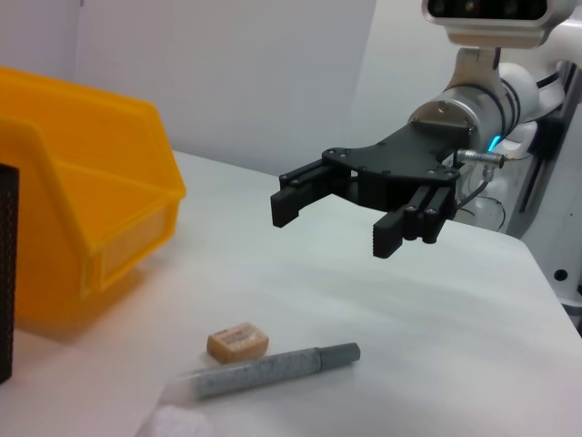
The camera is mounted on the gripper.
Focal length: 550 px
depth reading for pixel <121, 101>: 41 centimeters
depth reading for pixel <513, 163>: 181 centimeters
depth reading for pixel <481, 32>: 36 centimeters
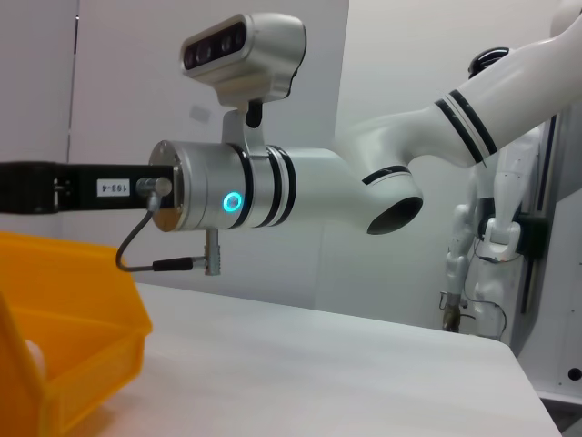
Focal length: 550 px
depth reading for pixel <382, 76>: 251 centimeters
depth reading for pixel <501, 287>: 176 centimeters
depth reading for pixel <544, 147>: 187 centimeters
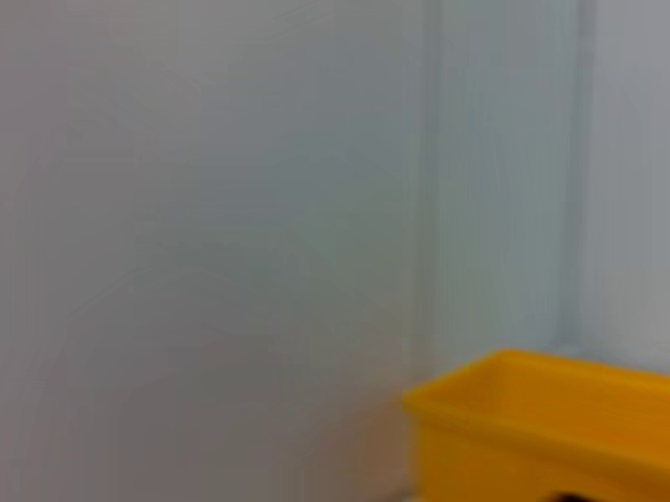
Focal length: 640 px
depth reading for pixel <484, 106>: 55 centimeters
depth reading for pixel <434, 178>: 52 centimeters
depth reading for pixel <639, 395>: 44 centimeters
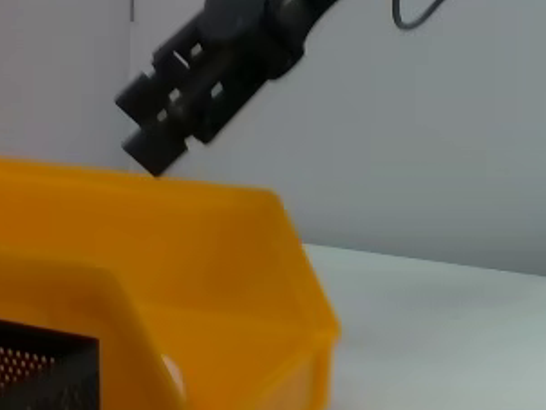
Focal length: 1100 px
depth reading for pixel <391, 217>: 87 centimeters
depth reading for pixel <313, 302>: 48 centimeters
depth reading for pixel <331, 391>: 58 centimeters
